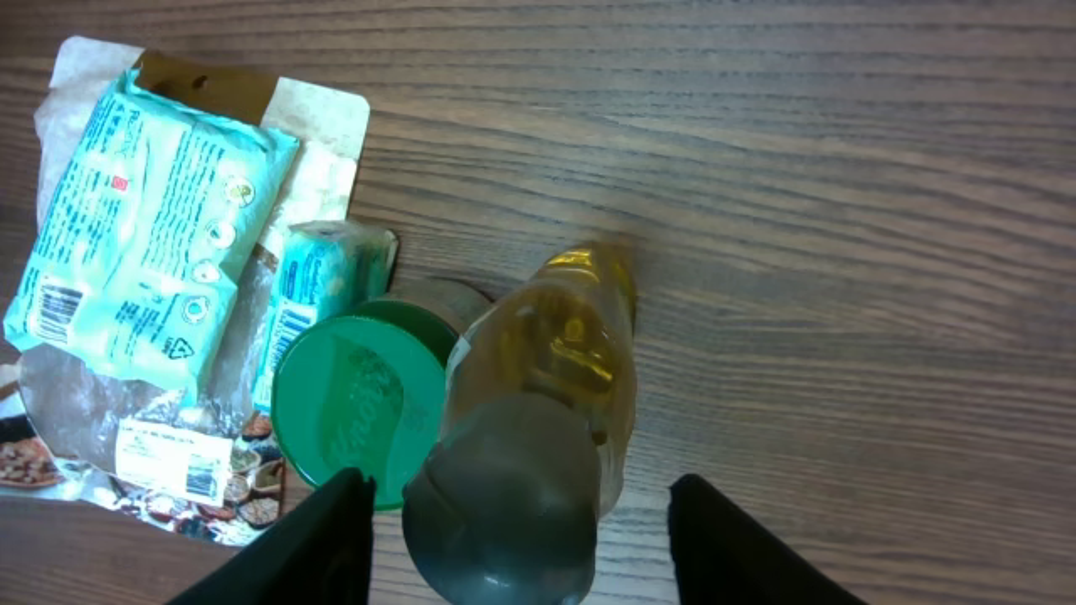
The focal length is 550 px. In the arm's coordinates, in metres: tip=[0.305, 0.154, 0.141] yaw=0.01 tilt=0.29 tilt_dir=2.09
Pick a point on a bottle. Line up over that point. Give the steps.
Bottle: at (513, 488)
Spot straight below the gripper: (532, 500)
Gap right in the image ≈ -0.001 m
Gap up in the image ≈ 0.010 m
Image right, in the arm's axes = (cos(yaw), sin(yaw)) = (cos(0.01), sin(0.01)) = (1.000, 0.010)
Image up, in the arm's axes = (-sin(yaw), cos(yaw)) = (-0.010, 1.000)
Move = gap right × image right + gap up × image up = -0.001 × (1.000, 0.010) + 0.010 × (-0.010, 1.000) = (-0.001, 0.010) m
Goal = tip + move = (0.305, 0.154) + (-0.001, 0.010) = (0.304, 0.164) m
Distance to move = √((-0.001)² + 0.010²) = 0.010 m
Lined up before moving (within 0.02 m)? 0.010 < 0.02, so yes
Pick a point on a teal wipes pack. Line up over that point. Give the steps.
Teal wipes pack: at (170, 184)
Spot straight below the gripper: (532, 500)
Gap right in the image ≈ -0.166 m
Gap up in the image ≈ 0.059 m
Image right, in the arm's axes = (cos(yaw), sin(yaw)) = (cos(0.01), sin(0.01)) = (1.000, 0.010)
Image up, in the arm's axes = (-sin(yaw), cos(yaw)) = (-0.010, 1.000)
Move = gap right × image right + gap up × image up = -0.166 × (1.000, 0.010) + 0.059 × (-0.010, 1.000) = (-0.167, 0.057) m
Goal = tip + move = (0.305, 0.154) + (-0.167, 0.057) = (0.138, 0.211) m
Distance to move = √((-0.167)² + 0.057²) = 0.176 m
Lined up before moving (within 0.02 m)? 0.176 ≥ 0.02, so no
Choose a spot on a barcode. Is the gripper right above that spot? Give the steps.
Barcode: at (58, 299)
Spot straight below the gripper: (532, 500)
Gap right in the image ≈ -0.210 m
Gap up in the image ≈ 0.012 m
Image right, in the arm's axes = (cos(yaw), sin(yaw)) = (cos(0.01), sin(0.01)) = (1.000, 0.010)
Image up, in the arm's axes = (-sin(yaw), cos(yaw)) = (-0.010, 1.000)
Move = gap right × image right + gap up × image up = -0.210 × (1.000, 0.010) + 0.012 × (-0.010, 1.000) = (-0.210, 0.010) m
Goal = tip + move = (0.305, 0.154) + (-0.210, 0.010) = (0.095, 0.164) m
Distance to move = √((-0.210)² + 0.010²) = 0.210 m
Lined up (within 0.02 m)? 0.210 ≥ 0.02, so no
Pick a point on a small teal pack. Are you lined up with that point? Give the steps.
Small teal pack: at (333, 271)
Spot straight below the gripper: (532, 500)
Gap right in the image ≈ -0.091 m
Gap up in the image ≈ 0.026 m
Image right, in the arm's axes = (cos(yaw), sin(yaw)) = (cos(0.01), sin(0.01)) = (1.000, 0.010)
Image up, in the arm's axes = (-sin(yaw), cos(yaw)) = (-0.010, 1.000)
Move = gap right × image right + gap up × image up = -0.091 × (1.000, 0.010) + 0.026 × (-0.010, 1.000) = (-0.091, 0.025) m
Goal = tip + move = (0.305, 0.154) + (-0.091, 0.025) = (0.214, 0.179) m
Distance to move = √((-0.091)² + 0.025²) = 0.094 m
Lined up (within 0.02 m)? 0.094 ≥ 0.02, so no
